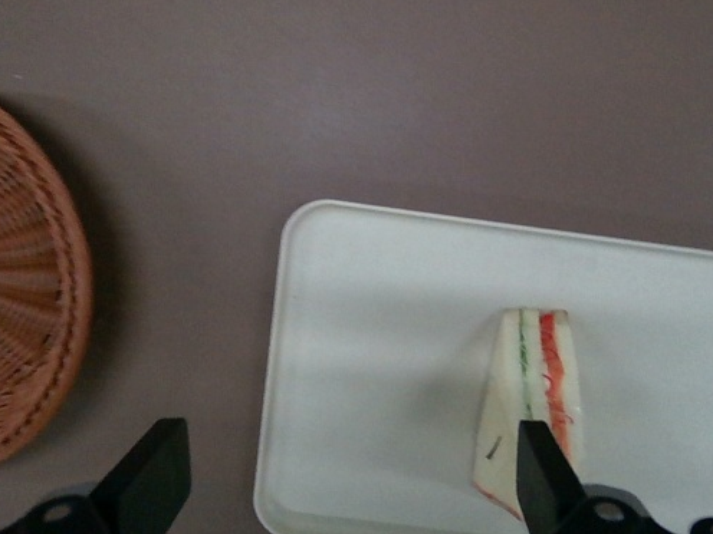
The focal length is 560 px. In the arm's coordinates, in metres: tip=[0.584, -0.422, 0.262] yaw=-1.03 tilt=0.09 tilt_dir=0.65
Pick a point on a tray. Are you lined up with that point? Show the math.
Tray: pixel (390, 299)
Going straight down, the gripper lands at: (385, 294)
Gap right in the picture: about 0.004 m
Gap up in the picture: about -0.003 m
Picture right, in the arm's axes = (cos(yaw), sin(yaw)) = (cos(-1.03), sin(-1.03)) = (0.515, -0.857)
Picture up, in the arm's axes = (-sin(yaw), cos(yaw)) = (0.857, 0.515)
Move = gap right * picture right + gap up * picture up = 0.004 * (0.515, -0.857) + (-0.003) * (0.857, 0.515) = (-0.001, -0.005) m
Target = tip + move = (0.584, -0.422) + (-0.001, -0.005) = (0.583, -0.427) m
Distance to move = sqrt((-0.001)^2 + (-0.005)^2) = 0.005 m
Lined up (within 0.02 m)? 0.005 < 0.02, so yes
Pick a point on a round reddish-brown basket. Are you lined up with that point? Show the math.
Round reddish-brown basket: pixel (13, 269)
Going straight down, the gripper lands at: (385, 294)
Gap right in the picture: about -0.269 m
Gap up in the picture: about 0.024 m
Picture right, in the arm's axes = (cos(yaw), sin(yaw)) = (cos(-1.03), sin(-1.03)) = (0.515, -0.857)
Picture up, in the arm's axes = (-sin(yaw), cos(yaw)) = (0.857, 0.515)
Move = gap right * picture right + gap up * picture up = -0.269 * (0.515, -0.857) + 0.024 * (0.857, 0.515) = (-0.118, 0.243) m
Target = tip + move = (0.584, -0.422) + (-0.118, 0.243) = (0.466, -0.179) m
Distance to move = sqrt((-0.118)^2 + 0.243^2) = 0.270 m
Lined up (within 0.02 m)? 0.270 >= 0.02, so no
